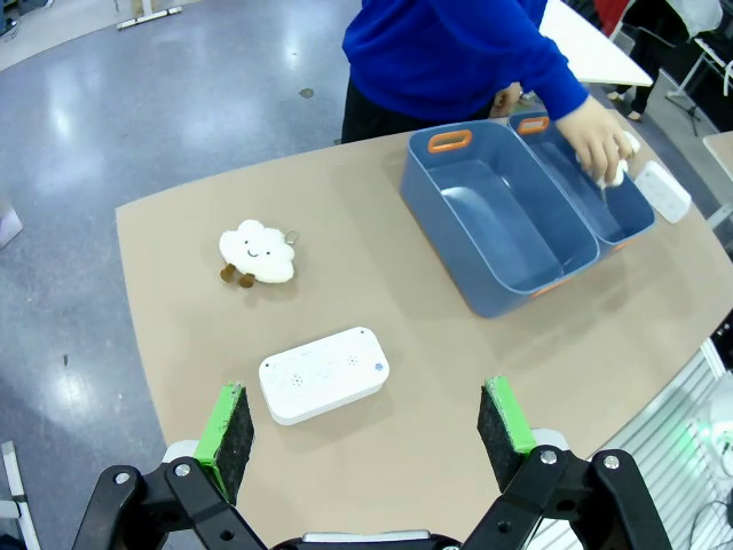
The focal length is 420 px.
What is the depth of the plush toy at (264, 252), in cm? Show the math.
True size ≈ 9.0 cm
Edge pixels: (223, 254), (294, 251)
Size in the image = √((294 - 223)² + (254 - 251)²) = 71 px
Depth = focal length × true size / size in the image = 420 × 9.0 / 71 = 53.2 cm
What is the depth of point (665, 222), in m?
0.74
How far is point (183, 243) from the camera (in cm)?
53.1
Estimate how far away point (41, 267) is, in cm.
130.5
